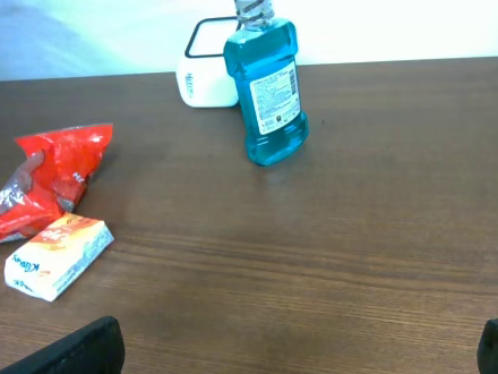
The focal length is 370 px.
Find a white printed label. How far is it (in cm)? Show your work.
Location: (275, 96)
Opposite edges: (272, 73), (282, 125)
Span in pixels = √((282 - 272)² + (125 - 73)²) = 53 px
Physical span ≈ 5.5 cm
Depth = focal length × physical span / span in pixels = 370 × 5.5 / 53 = 38.4 cm
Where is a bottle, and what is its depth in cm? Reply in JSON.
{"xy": [260, 47], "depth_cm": 33.0}
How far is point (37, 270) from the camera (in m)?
0.291
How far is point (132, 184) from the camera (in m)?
0.413
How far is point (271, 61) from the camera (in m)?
0.343
